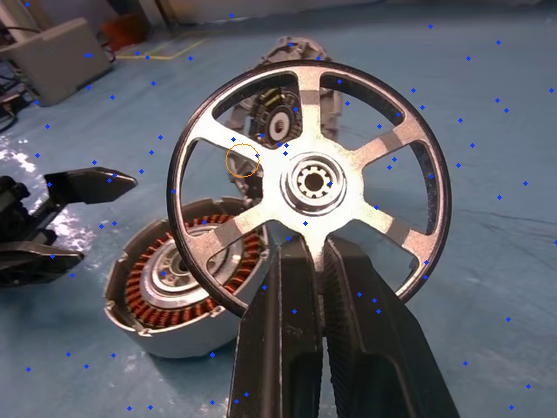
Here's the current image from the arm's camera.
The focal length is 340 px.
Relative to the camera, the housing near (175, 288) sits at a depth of 173 millimetres.
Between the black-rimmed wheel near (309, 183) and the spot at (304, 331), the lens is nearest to the spot at (304, 331).
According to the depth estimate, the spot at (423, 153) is 104 millimetres from the camera.
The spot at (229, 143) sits 103 millimetres from the camera.
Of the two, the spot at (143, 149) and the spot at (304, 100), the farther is the spot at (143, 149).
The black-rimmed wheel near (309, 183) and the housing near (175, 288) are 107 millimetres apart.
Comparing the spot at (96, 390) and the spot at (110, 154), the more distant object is the spot at (110, 154).
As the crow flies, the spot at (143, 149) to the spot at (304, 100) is 323 millimetres.
